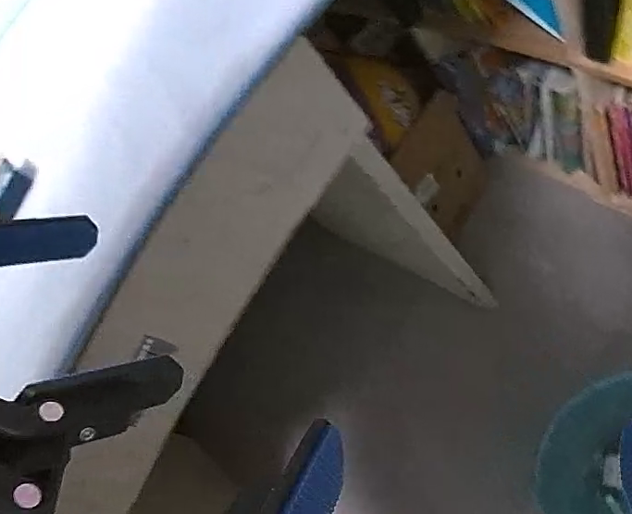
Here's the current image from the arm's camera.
Q1. Would the spot at (277, 104) be more than 100 centimeters from the camera in this shot? Reply YES or NO.
A1. NO

Q2. From the viewpoint of this shot, is the spot at (262, 29) under 20 centimeters away? Reply YES or NO.
A2. NO

Q3. Find the distance between the spot at (439, 333) and the camera.
A3. approx. 98.9 centimeters

Q4. When you look at this photo, can you tell me which of the two, the spot at (336, 133) or the spot at (501, 501), is positioned farther away from the camera that took it?
A4. the spot at (501, 501)

Q5. i need the depth for the spot at (6, 304)
A5. approx. 34.8 centimeters

Q6. Depth of the spot at (517, 152) from the viewer?
A6. approx. 104.9 centimeters

